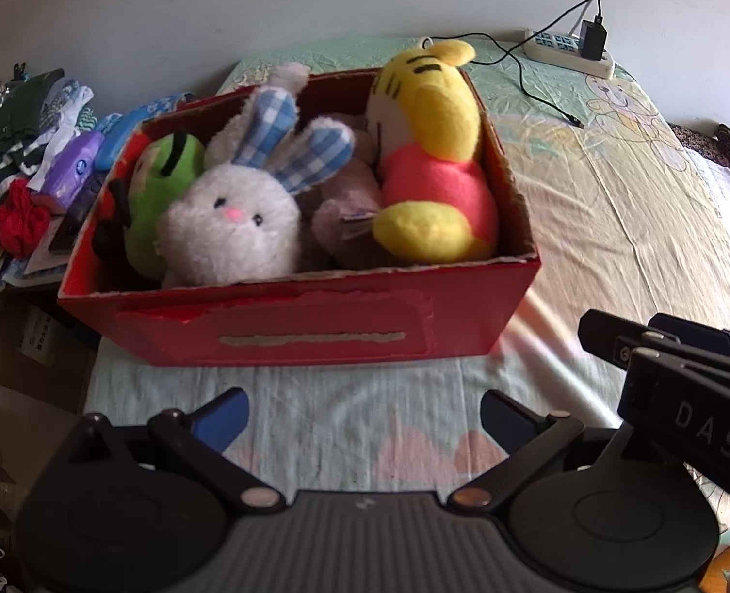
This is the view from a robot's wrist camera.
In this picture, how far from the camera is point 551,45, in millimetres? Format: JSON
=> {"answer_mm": 450}
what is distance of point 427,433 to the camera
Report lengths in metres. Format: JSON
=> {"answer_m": 0.242}
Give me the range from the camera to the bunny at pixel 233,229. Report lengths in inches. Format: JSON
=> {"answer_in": 6.5}
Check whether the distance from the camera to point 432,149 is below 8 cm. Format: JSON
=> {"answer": false}
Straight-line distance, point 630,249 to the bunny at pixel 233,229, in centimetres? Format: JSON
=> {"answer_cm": 35.6}
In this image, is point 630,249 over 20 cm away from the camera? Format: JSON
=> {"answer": true}
